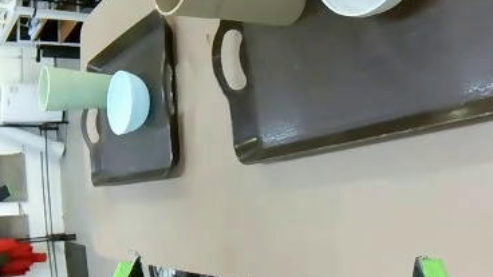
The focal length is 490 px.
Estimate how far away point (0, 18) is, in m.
2.701
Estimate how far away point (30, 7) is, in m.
2.664
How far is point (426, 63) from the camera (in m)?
0.436
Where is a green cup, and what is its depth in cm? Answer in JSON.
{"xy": [64, 88], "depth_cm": 86.3}
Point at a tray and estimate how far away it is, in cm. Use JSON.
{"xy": [445, 59], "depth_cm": 42.0}
